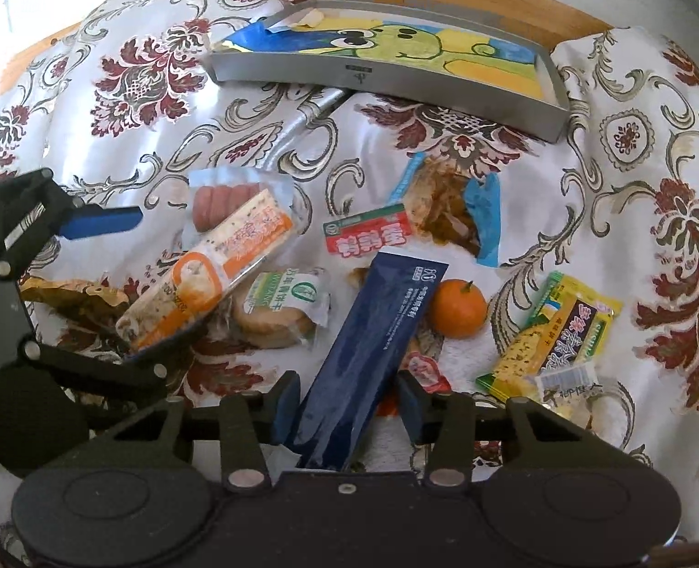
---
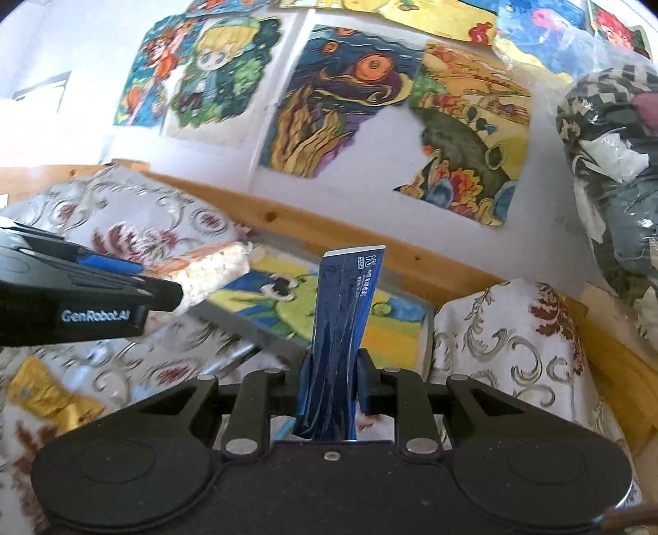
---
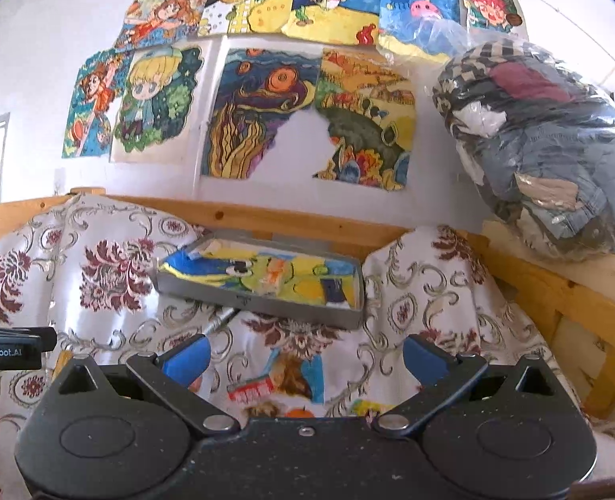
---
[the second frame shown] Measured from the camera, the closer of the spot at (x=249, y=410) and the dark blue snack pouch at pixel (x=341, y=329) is the spot at (x=249, y=410).
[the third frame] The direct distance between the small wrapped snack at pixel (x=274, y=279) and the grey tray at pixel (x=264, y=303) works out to 2.6 in.
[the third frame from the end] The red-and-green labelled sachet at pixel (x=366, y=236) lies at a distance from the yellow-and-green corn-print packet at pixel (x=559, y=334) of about 5.7 in.
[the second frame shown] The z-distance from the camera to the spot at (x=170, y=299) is 6.5 in.
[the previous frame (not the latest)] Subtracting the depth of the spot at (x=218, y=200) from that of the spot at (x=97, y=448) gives -21.4 in.
